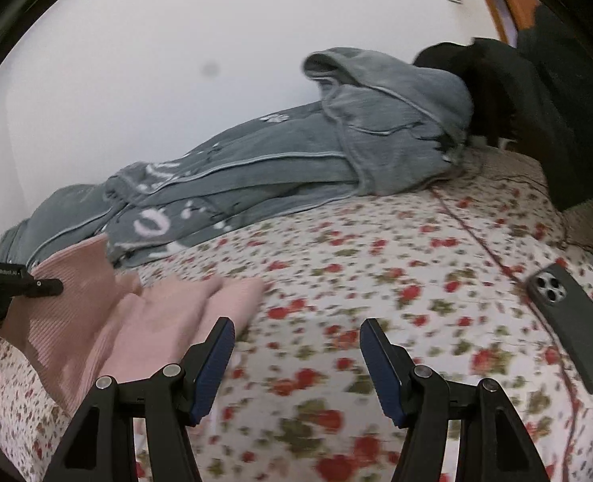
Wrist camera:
viewer distance to the grey quilt near (277, 163): 45.9 cm
pixel (396, 90)/pixel (312, 446) farther from lens: pixel (396, 90)
pixel (379, 414) depth: 12.3 cm
the grey quilt near (277, 163) to pixel (387, 180) straight line: 21.5 cm
